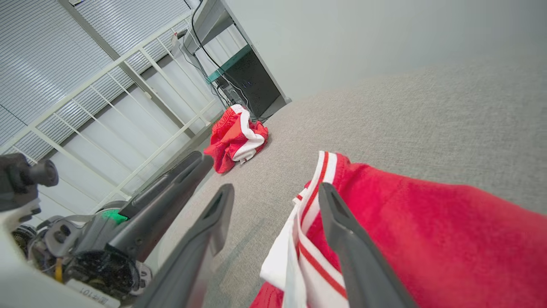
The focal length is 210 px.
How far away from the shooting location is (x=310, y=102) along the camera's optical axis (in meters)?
0.45

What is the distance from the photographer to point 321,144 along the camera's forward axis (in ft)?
0.92

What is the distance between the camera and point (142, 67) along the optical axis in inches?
66.26

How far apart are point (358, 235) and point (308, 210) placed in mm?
75

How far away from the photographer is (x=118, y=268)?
0.12m

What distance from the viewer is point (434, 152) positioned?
0.17 metres

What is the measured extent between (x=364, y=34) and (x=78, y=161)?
2.00 m

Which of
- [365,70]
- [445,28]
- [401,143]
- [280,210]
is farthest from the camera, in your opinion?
[365,70]

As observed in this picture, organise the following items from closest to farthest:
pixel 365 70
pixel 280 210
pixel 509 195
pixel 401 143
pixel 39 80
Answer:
1. pixel 509 195
2. pixel 401 143
3. pixel 280 210
4. pixel 365 70
5. pixel 39 80

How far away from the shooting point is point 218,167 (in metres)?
0.43

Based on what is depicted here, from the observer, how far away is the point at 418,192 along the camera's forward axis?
0.13 meters

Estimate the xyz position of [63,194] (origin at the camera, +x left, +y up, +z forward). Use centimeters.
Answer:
(155.6, -17.7, 151.5)

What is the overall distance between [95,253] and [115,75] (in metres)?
2.01

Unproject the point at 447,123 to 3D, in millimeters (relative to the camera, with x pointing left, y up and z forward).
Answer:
(-155, 42, 184)

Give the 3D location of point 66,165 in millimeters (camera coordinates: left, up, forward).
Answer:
(1527, 42, 1516)

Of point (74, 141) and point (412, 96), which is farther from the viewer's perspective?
point (74, 141)

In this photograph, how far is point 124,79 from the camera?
5.362 feet

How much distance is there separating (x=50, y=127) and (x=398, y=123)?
211.0 centimetres

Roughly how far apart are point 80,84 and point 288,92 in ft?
5.20

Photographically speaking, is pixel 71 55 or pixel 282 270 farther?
pixel 71 55

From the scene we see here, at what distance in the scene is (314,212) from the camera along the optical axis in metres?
0.15

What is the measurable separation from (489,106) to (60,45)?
2.22 m
